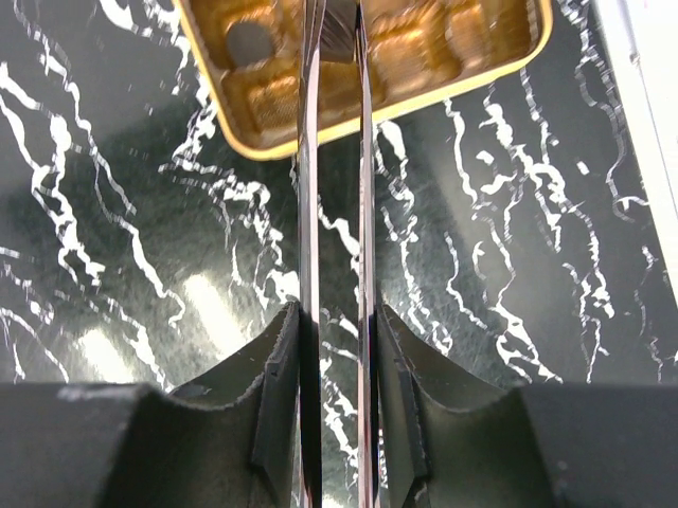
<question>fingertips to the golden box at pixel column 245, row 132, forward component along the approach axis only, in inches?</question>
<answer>The golden box at pixel column 245, row 132 is 5.5 in ahead.</answer>
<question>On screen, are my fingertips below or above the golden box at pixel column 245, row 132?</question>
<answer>The fingertips appear below the golden box at pixel column 245, row 132 in the photo.</answer>
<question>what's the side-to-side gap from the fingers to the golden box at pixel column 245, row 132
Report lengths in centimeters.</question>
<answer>Estimate: 5.8 cm left.</answer>
